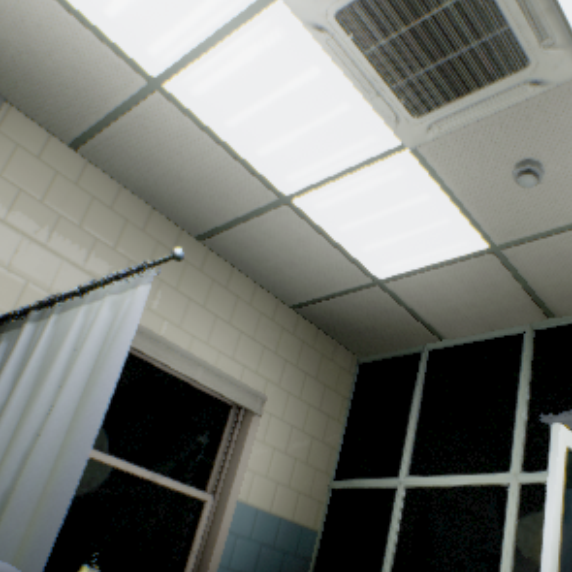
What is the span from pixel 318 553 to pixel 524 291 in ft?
8.92

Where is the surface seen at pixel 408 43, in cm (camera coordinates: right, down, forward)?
(58, -108, 298)

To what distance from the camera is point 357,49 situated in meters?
3.09

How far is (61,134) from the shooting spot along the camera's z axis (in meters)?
4.38

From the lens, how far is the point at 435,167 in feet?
11.9

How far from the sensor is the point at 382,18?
9.60 ft

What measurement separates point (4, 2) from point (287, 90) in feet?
4.71

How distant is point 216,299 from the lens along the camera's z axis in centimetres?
496

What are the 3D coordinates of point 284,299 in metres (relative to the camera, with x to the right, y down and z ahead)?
(0.01, 0.15, 5.35)

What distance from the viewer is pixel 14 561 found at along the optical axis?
2.07 m

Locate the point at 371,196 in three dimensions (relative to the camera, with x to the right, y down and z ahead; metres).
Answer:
(0.56, -0.53, 3.99)

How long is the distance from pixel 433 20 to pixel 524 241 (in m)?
1.64

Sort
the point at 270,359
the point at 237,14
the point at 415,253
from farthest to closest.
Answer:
the point at 270,359
the point at 415,253
the point at 237,14

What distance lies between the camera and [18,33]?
378cm

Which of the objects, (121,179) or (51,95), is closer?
(51,95)

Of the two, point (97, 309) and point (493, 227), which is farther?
point (493, 227)

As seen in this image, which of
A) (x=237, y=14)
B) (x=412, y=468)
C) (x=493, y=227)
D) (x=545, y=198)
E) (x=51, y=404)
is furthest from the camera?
(x=412, y=468)

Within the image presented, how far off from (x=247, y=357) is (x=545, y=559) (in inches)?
114

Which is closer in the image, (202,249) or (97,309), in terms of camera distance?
(97,309)

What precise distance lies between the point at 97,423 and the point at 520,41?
2344 millimetres

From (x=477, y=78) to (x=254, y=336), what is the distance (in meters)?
2.79

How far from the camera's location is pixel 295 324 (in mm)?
5469

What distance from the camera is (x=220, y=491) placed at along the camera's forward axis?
4639mm
